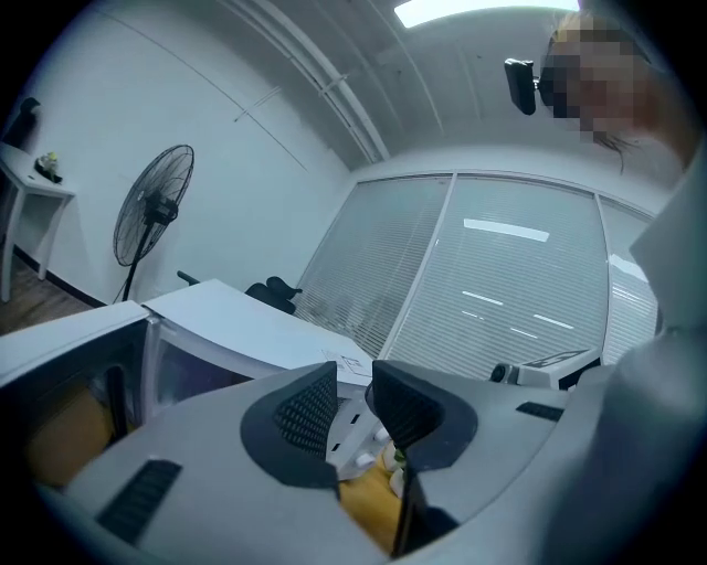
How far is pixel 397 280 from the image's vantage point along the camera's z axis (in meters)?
1.054

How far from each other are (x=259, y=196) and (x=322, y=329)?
4.833 ft

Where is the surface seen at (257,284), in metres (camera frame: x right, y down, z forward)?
(-0.842, 0.029, 1.340)

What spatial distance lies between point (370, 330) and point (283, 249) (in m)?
1.142

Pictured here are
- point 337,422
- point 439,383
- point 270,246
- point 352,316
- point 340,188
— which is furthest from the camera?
point 340,188

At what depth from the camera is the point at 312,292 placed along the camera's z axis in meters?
1.463

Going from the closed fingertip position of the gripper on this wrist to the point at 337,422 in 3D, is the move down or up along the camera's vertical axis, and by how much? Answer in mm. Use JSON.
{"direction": "down", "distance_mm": 186}

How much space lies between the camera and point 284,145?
4.427ft

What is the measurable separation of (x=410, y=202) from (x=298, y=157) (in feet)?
4.154

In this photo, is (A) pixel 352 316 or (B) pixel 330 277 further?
(B) pixel 330 277

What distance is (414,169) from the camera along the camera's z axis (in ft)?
4.571

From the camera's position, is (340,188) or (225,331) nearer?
(225,331)

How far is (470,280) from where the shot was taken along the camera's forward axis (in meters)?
0.795

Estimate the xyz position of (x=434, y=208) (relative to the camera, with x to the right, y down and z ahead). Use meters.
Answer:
(0.594, -0.541, 1.107)

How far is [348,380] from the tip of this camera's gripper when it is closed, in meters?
0.161

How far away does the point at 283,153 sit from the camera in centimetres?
137.1

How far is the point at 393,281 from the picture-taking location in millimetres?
1064

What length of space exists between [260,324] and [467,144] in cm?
211.1

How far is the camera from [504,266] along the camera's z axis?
0.711m

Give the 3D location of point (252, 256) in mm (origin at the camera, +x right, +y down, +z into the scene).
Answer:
(-924, -221, 1370)

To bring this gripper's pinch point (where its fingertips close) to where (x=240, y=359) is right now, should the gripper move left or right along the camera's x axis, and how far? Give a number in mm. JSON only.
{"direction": "left", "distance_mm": 140}

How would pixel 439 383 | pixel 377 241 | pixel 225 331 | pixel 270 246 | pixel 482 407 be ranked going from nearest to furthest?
pixel 482 407, pixel 439 383, pixel 225 331, pixel 377 241, pixel 270 246

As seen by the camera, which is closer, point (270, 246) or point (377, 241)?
point (377, 241)

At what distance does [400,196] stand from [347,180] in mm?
963

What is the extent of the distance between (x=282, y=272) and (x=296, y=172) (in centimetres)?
105.3

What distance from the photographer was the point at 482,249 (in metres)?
0.812

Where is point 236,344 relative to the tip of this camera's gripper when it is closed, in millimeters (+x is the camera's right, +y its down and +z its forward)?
(-147, 23, 57)
